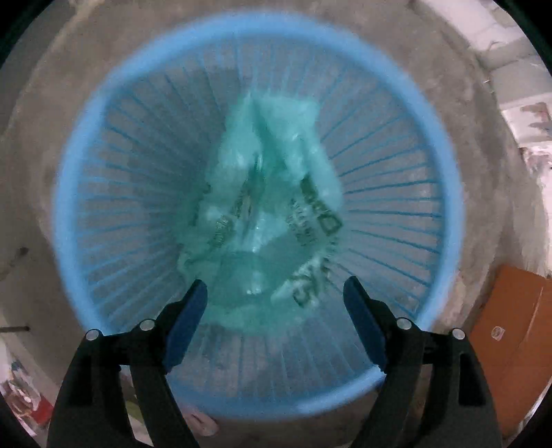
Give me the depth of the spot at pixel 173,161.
About 13.2 centimetres
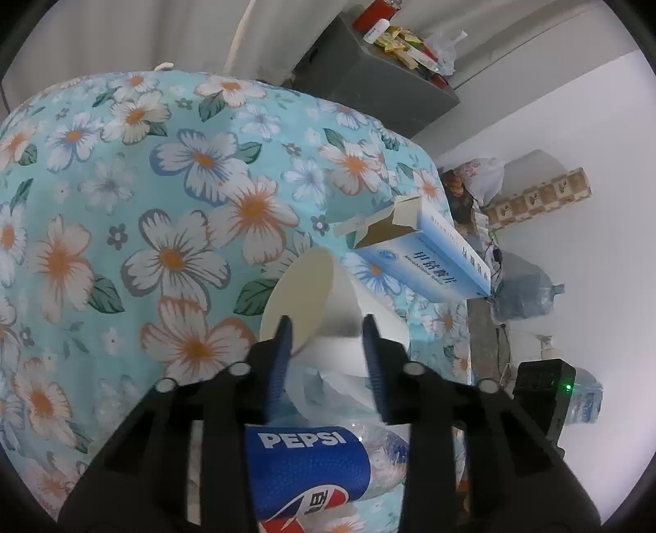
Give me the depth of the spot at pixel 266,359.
About 8.3 centimetres
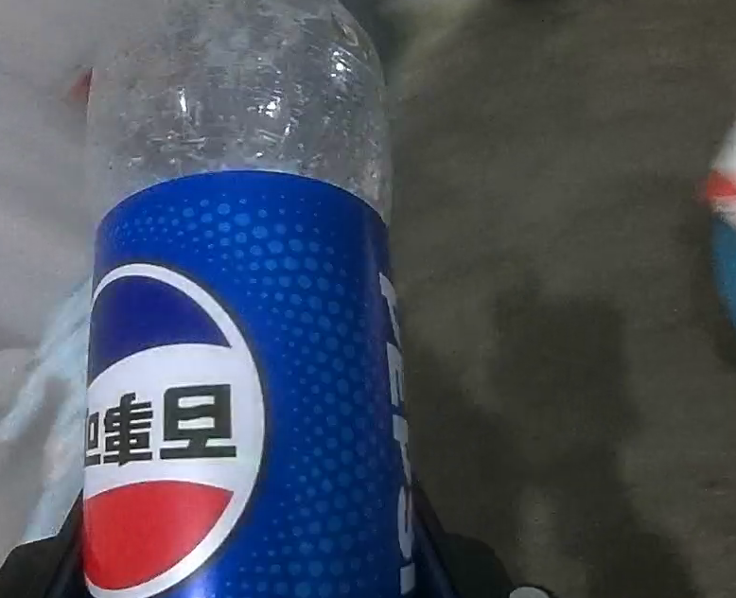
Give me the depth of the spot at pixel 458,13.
About 117.2 centimetres
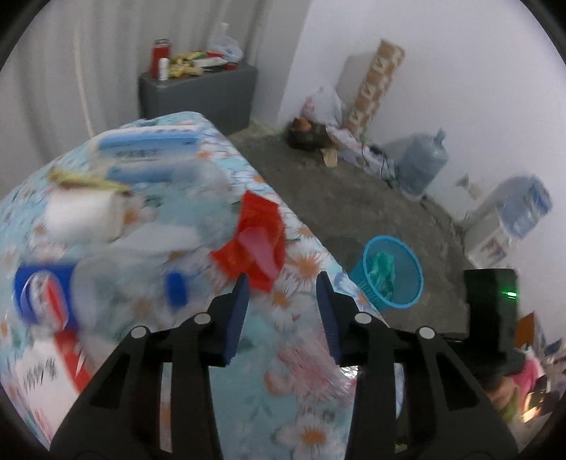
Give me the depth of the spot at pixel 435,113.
About 98.5 centimetres
